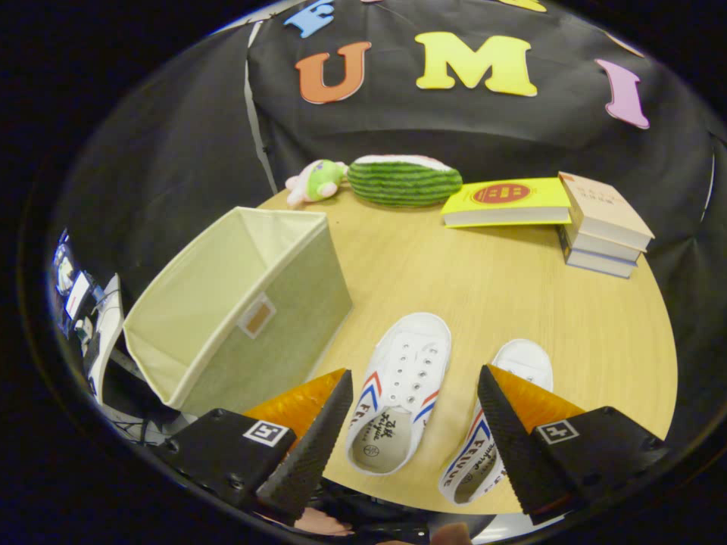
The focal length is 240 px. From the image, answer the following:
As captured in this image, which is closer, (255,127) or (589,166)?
(589,166)

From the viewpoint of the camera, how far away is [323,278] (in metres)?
0.292

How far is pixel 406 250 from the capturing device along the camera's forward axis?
18.13 inches

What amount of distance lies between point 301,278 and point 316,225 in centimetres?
6.6

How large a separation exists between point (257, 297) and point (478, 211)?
428 millimetres

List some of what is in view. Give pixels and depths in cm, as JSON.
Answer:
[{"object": "small pink-and-green soft toy", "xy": [315, 182], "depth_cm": 62.1}, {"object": "round counter", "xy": [499, 295], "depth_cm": 33.4}, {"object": "yellow book", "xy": [507, 202], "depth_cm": 39.9}, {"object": "fabric storage box", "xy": [241, 310], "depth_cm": 19.1}, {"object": "striped watermelon-shaped plush", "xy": [404, 180], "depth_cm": 50.4}]

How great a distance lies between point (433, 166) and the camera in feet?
1.585

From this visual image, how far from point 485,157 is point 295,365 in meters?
0.743

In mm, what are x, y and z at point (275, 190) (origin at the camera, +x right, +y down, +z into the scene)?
(-438, -437, 1047)

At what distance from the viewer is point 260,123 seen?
0.791m

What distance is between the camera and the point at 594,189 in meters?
0.332

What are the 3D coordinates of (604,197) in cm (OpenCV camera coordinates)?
(49.9, -19.5, 29.9)

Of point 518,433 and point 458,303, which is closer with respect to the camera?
point 518,433

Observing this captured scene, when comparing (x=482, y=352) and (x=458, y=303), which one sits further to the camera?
(x=458, y=303)

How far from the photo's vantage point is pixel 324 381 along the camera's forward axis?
0.128 m

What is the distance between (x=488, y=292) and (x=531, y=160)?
53.0 cm

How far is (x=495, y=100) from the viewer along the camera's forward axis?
429 mm

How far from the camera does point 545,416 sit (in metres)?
0.063
